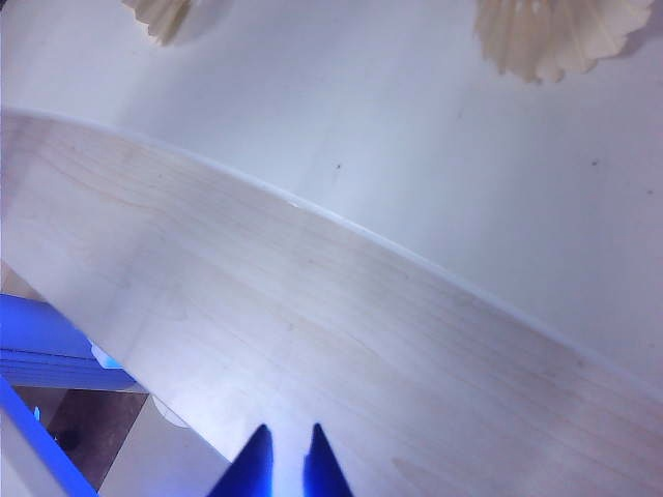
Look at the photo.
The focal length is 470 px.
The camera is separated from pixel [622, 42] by 18.3 cm.
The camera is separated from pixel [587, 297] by 16.6 cm.
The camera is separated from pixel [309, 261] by 29.3 cm.
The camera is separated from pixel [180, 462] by 100.0 cm.
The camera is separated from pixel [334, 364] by 26.7 cm.
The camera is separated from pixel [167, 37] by 33.0 cm.
